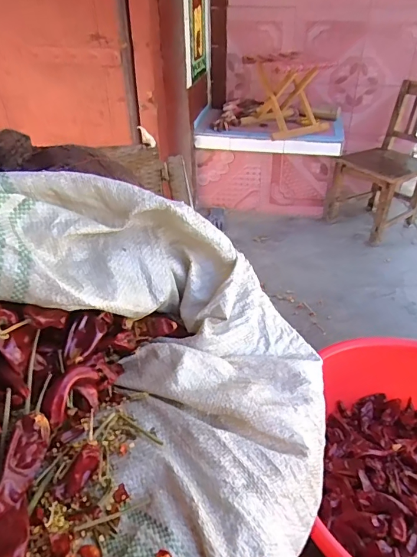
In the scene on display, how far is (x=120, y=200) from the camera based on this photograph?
42.6cm

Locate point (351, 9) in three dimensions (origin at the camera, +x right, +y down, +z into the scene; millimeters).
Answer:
(434, -819, 1319)

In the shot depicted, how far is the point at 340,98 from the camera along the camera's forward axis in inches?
60.06

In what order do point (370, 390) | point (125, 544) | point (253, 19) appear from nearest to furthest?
point (125, 544) → point (370, 390) → point (253, 19)

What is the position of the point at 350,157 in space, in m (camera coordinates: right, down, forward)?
(0.494, -0.421, 1.514)

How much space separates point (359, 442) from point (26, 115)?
1.439 m

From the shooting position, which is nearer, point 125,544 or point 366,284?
point 125,544

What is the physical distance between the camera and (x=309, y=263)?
1560mm

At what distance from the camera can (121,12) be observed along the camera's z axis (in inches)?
49.15

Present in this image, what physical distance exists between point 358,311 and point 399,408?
0.356m

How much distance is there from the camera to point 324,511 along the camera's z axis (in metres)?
0.819

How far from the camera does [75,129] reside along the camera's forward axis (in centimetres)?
152.5

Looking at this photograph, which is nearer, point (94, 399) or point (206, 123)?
point (94, 399)

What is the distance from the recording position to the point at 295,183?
1.655 meters

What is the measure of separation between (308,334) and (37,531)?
3.458ft

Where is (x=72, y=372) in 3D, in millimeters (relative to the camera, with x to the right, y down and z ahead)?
(-127, 88, 405)

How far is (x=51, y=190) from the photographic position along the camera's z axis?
16.31 inches

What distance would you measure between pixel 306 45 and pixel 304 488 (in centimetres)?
143.9

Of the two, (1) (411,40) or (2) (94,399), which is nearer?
(2) (94,399)

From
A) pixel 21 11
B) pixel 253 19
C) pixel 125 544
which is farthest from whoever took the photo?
pixel 253 19

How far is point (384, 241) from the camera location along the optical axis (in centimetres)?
155.6

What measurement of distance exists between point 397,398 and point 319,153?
0.879m

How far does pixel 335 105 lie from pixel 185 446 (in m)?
1.443
